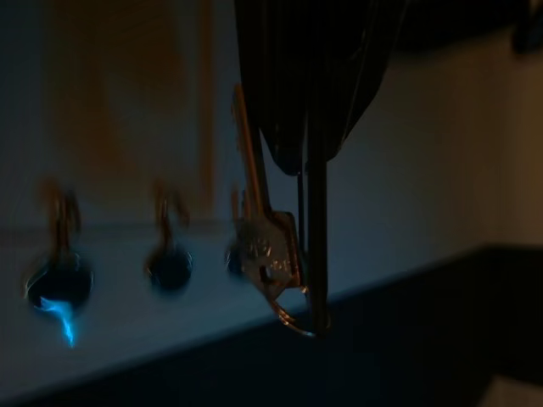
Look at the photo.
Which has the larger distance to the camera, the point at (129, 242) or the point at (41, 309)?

The point at (129, 242).

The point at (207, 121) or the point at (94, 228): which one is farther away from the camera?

The point at (207, 121).

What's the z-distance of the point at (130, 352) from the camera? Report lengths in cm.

Roughly 15.2 cm.

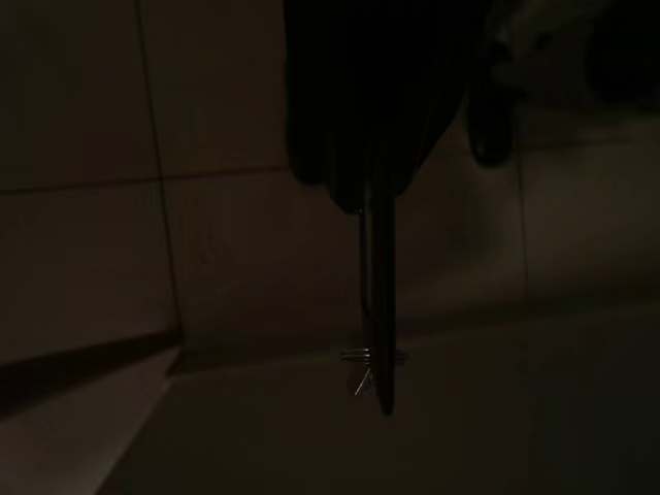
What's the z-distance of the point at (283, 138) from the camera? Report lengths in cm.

Roughly 62.7 cm.

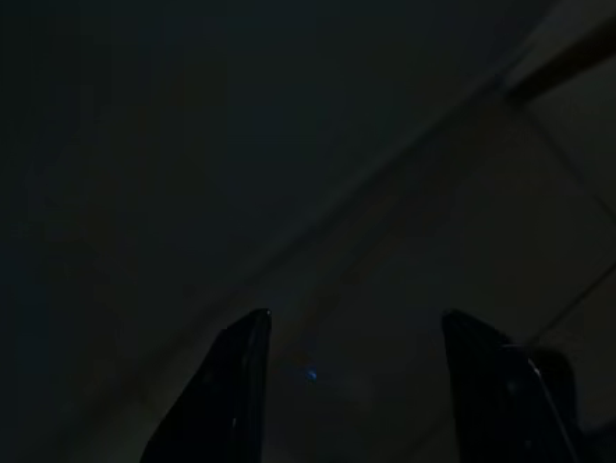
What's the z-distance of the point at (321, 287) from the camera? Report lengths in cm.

Roughly 65.9 cm.

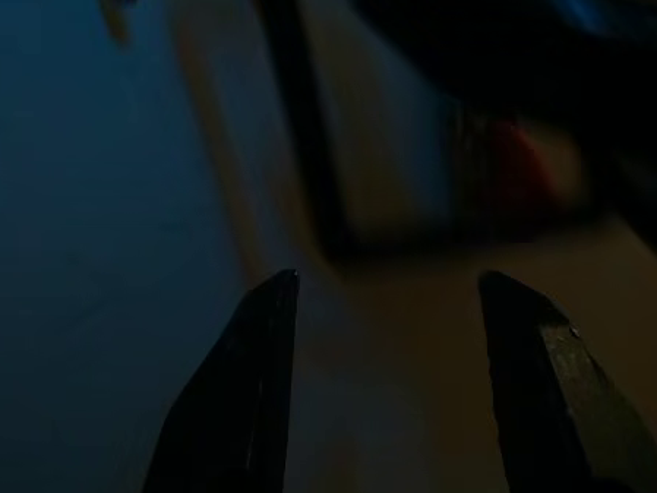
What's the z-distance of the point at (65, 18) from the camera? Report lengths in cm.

Roughly 15.5 cm.

